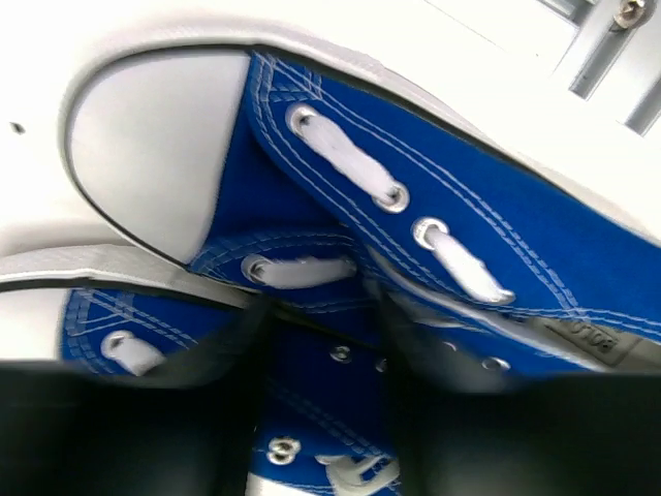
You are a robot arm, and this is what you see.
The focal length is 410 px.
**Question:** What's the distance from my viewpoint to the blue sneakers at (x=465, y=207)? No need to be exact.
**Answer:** 11 centimeters

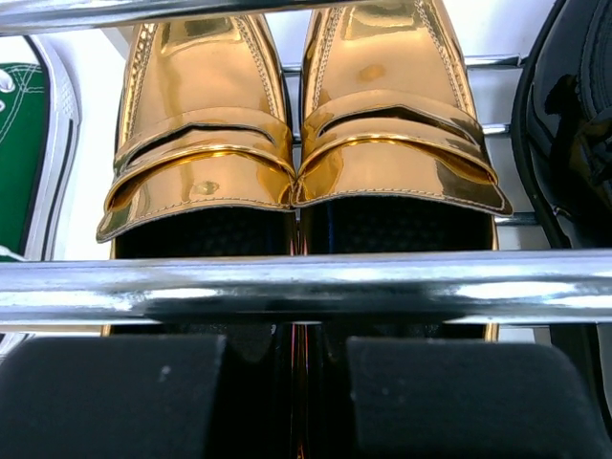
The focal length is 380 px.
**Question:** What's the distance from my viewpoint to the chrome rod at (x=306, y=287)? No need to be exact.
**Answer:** 8 centimeters

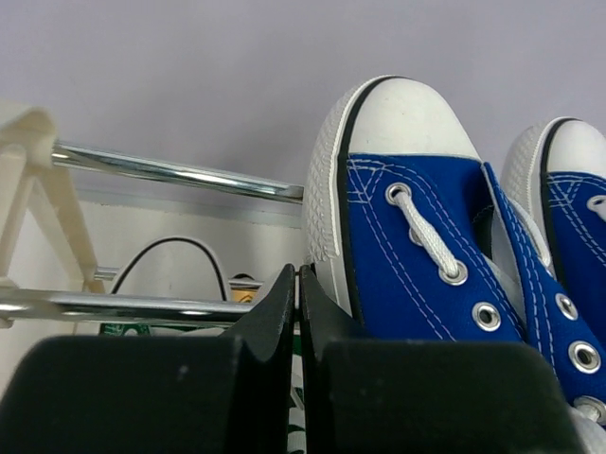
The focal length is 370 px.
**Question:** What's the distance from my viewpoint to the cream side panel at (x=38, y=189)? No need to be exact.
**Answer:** 15 centimeters

